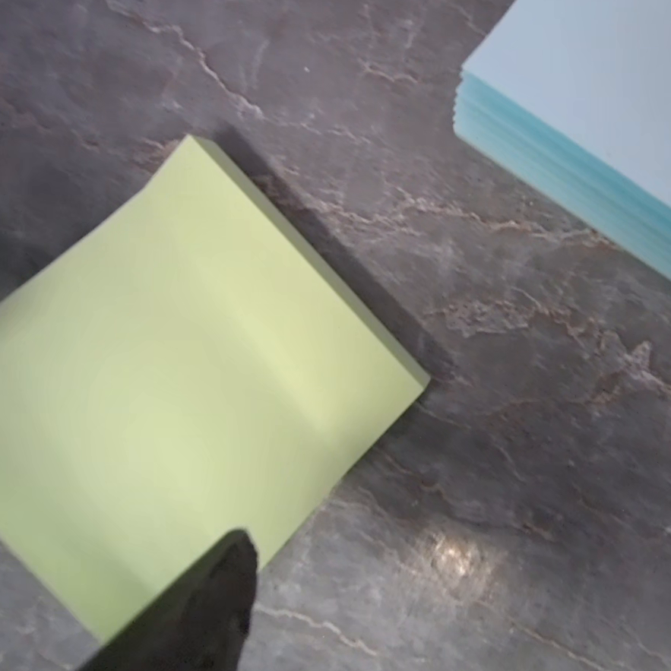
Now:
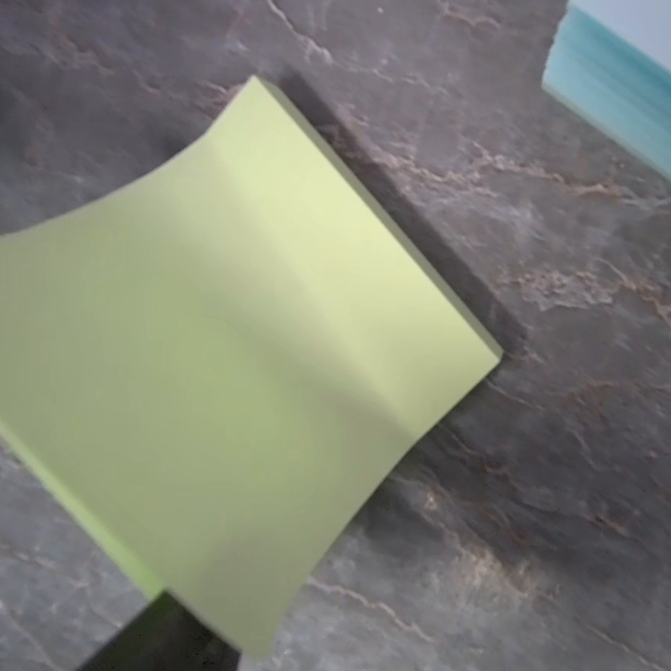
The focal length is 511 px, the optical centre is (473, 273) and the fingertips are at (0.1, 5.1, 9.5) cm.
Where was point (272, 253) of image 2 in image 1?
[210, 297]
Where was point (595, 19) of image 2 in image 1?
[486, 84]
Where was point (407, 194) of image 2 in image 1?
[338, 236]
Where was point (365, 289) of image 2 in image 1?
[298, 329]
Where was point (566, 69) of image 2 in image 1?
[468, 124]
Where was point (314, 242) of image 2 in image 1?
[250, 285]
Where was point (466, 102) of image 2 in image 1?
[388, 150]
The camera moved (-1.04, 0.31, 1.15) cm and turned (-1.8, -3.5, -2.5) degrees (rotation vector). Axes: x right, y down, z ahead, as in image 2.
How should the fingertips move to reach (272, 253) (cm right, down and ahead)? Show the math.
In image 1: (210, 297)
Lens distortion: small
Corrected for the turn = (210, 297) rotated by (1.8, 3.5, 2.5) degrees = (248, 270)
Shift in x = 248 - 272 = -24 px
Pixels from centre = 248 - 473 = -225 px
Depth = (focal length * move right - pixels from centre * move ahead) / shift = (511 * (-1.04) - (-225) * 1.15) / (-24) = (-531.44 - (-258.75)) / (-24) = -272.69 / (-24) = 11.4 cm
Right of the camera = (x - centre x) * depth / focal length = (272 - 473) * 11.4 / 511 = -4.5 cm
Down from the camera = (y - centre y) * depth / focal length = (253 - 273) * 11.4 / 511 = -0.4 cm
From the fingertips = (right, down, depth) - fingertips = (-4.5, -0.4, 11.4) - (0.1, 5.1, 9.5) = (-4.6, -5.5, 1.9) cm
Would closing now pinch that exact spot? no
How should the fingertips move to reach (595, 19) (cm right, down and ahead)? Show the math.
In image 1: (486, 84)
Lens distortion: small
Corrected for the turn = (486, 84) rotated by (1.8, 3.5, 2.5) degrees = (526, 66)
Shift in x = 526 - 595 = -69 px
Pixels from centre = 526 - 473 = 53 px
Depth = (focal length * move right - pixels from centre * move ahead) / shift = (511 * (-1.04) - 53 * 1.15) / (-69) = (-531.44 - 60.95) / (-69) = -592.39 / (-69) = 8.6 cm
Right of the camera ~ 2.0 cm
Down from the camera ~ -4.0 cm
From the fingertips = (right, down, depth) - fingertips = (2.0, -4.0, 8.6) - (0.1, 5.1, 9.5) = (1.9, -9.1, -0.9) cm
Would closing now pinch that exact spot? no
